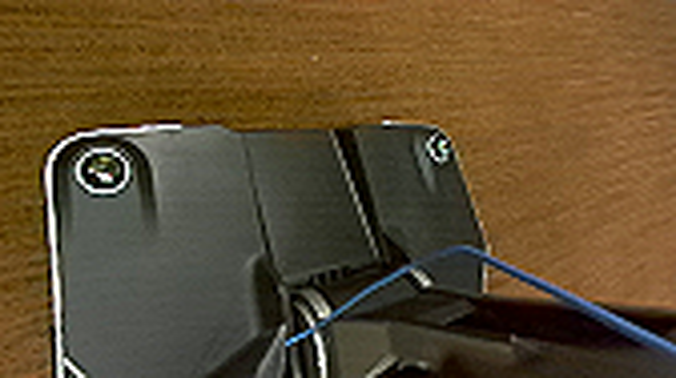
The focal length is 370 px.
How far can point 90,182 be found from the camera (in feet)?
1.356

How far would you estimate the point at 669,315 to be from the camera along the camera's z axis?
0.237 meters

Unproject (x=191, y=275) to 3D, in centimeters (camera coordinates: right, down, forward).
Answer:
(-17.8, 10.5, 44.2)

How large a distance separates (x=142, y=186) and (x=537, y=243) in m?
0.997

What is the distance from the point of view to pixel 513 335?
24.6 centimetres

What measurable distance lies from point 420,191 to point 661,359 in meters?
0.470

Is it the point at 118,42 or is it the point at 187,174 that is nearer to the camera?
the point at 187,174

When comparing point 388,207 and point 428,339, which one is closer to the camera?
point 428,339

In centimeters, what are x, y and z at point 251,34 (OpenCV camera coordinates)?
(-20.3, -36.5, 85.8)

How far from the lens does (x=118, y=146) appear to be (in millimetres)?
440

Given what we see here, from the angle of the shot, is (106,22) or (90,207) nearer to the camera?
(90,207)

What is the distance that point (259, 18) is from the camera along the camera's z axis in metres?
0.876

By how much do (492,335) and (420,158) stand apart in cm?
45.3

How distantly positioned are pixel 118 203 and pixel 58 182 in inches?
2.44

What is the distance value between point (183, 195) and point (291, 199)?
16.1cm

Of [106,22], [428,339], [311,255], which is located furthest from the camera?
[106,22]

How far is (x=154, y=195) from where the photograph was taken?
0.448 metres

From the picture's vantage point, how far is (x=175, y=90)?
749mm

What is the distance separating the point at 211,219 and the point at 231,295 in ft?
0.328

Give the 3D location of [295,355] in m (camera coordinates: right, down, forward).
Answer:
(-0.048, 0.190, 0.415)

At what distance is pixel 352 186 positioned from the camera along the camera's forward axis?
0.621 meters

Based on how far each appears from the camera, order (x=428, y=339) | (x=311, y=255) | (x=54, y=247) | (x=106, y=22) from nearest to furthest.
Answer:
(x=428, y=339), (x=54, y=247), (x=311, y=255), (x=106, y=22)

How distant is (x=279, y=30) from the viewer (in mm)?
869
